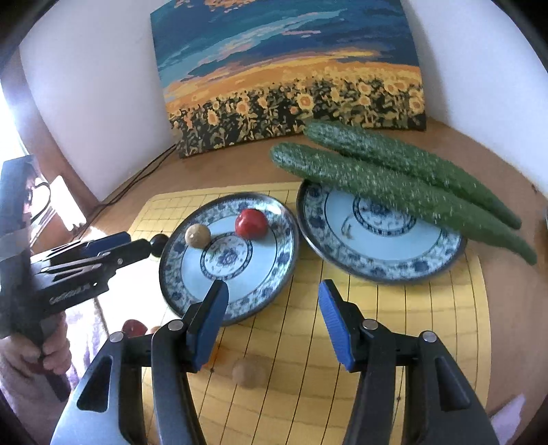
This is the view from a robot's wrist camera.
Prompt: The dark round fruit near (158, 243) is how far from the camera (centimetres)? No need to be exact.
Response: 21 cm

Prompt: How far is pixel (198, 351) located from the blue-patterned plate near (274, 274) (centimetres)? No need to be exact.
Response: 11 cm

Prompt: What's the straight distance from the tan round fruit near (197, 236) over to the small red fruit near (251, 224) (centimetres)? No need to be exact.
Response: 6 cm

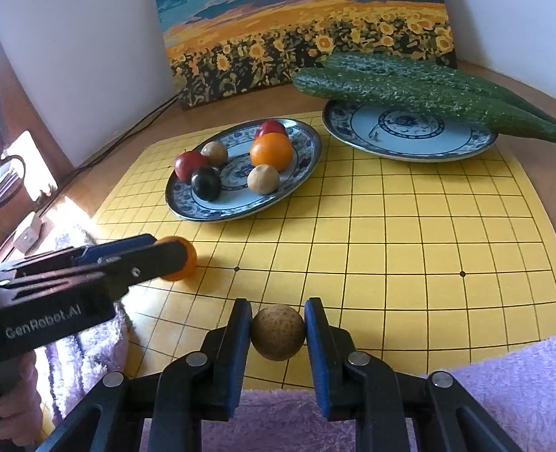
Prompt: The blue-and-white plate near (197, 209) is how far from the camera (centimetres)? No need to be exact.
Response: 22 cm

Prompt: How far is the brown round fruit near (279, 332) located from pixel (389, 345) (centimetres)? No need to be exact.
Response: 6 cm

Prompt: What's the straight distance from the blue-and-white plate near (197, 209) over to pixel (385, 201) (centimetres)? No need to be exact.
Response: 15 cm

